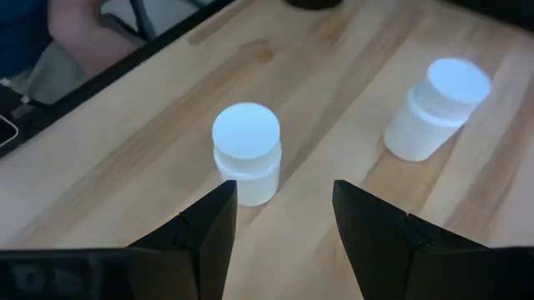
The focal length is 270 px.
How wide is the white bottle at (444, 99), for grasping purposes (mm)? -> Approximately 38 mm.
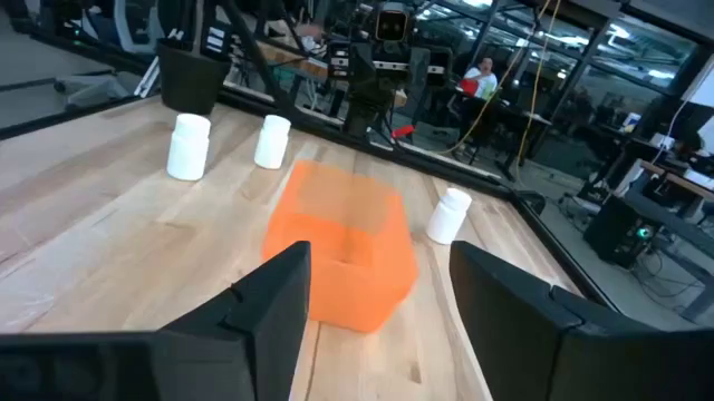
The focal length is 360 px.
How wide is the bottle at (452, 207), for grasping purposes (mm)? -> Approximately 37 mm.
